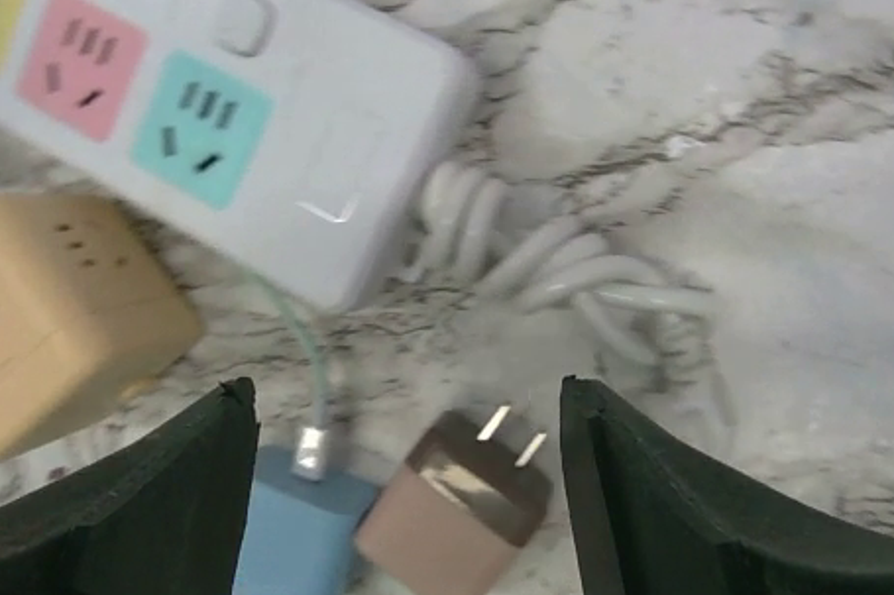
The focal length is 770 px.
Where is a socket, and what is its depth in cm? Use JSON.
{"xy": [85, 54], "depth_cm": 21.7}
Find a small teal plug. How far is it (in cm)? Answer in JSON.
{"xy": [299, 554], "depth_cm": 22.4}
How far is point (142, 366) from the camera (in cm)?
22.6
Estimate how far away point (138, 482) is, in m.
0.096
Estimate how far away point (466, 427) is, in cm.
23.0
